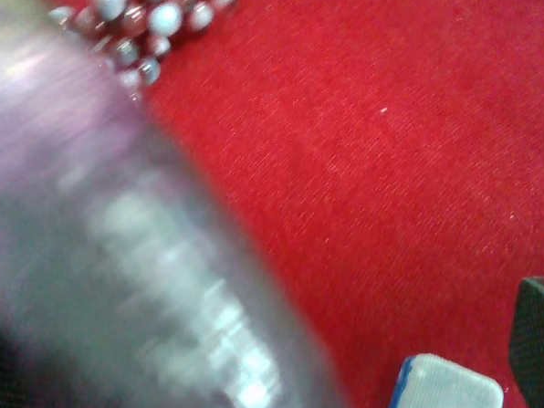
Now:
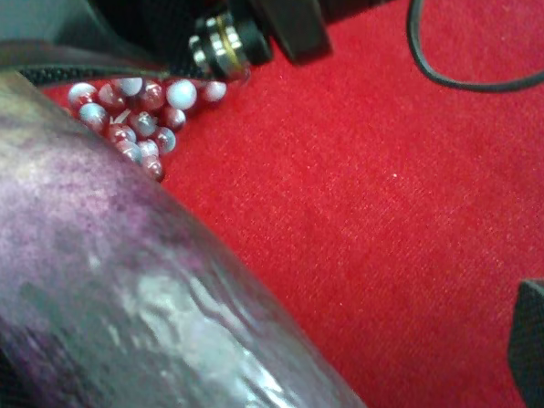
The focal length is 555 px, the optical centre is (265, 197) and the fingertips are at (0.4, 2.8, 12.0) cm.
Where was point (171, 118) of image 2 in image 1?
[154, 46]
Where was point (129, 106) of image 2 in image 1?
[110, 31]
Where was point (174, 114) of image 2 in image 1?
[157, 42]
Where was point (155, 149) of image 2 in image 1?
[138, 78]
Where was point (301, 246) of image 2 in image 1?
[287, 183]
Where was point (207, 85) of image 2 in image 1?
[191, 11]
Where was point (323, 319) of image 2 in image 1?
[309, 255]
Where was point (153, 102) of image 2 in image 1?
[136, 28]
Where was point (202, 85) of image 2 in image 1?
[186, 10]
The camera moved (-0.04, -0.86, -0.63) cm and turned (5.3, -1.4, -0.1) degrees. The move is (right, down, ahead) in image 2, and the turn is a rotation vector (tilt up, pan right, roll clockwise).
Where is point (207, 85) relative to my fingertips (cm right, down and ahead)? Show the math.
Match in image 1: (191, 11)
Lens distortion: small, but the point shifts too little to triangulate reliably
Estimated depth ~ 36.1 cm
Right of the camera = (x - centre x) * depth / focal length = (207 - 265) * 36.1 / 555 = -3.8 cm
Down from the camera = (y - centre y) * depth / focal length = (85 - 197) * 36.1 / 555 = -7.3 cm
From the fingertips = (right, down, depth) - fingertips = (-3.8, -7.3, 36.1) - (0.4, 2.8, 12.0) = (-4.2, -10.1, 24.1) cm
Between the fingers? no
